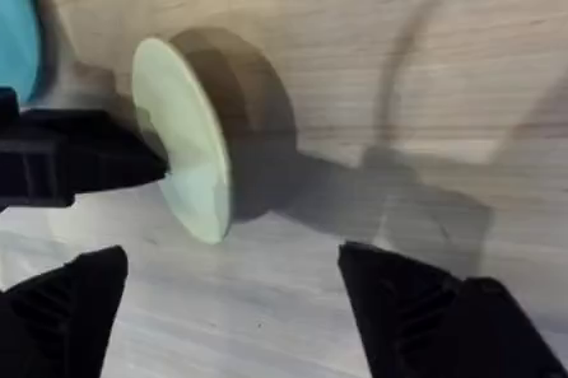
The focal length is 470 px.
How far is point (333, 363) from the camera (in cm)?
29.0
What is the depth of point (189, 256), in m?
0.328
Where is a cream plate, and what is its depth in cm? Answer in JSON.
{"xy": [184, 134], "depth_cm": 25.1}
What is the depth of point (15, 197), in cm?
25.5
